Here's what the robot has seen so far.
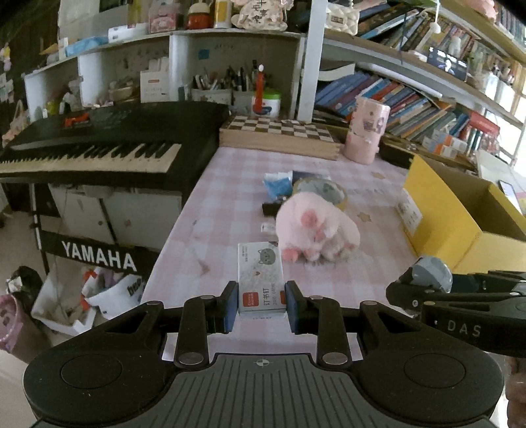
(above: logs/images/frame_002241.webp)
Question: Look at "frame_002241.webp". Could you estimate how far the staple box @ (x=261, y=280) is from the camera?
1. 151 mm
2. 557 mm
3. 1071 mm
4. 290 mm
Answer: 1

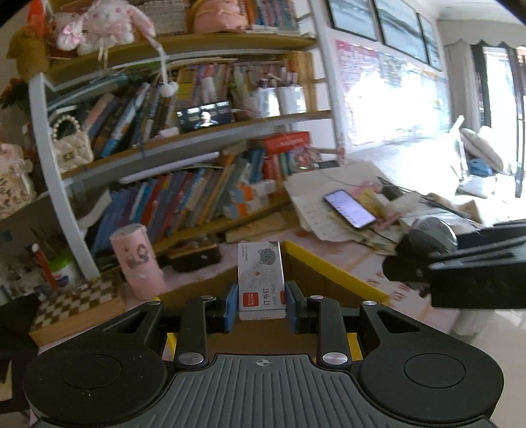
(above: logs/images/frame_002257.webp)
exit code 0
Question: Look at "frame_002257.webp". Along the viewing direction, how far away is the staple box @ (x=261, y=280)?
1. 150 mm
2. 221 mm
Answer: 1

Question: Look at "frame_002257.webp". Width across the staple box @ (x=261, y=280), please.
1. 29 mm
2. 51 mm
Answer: 1

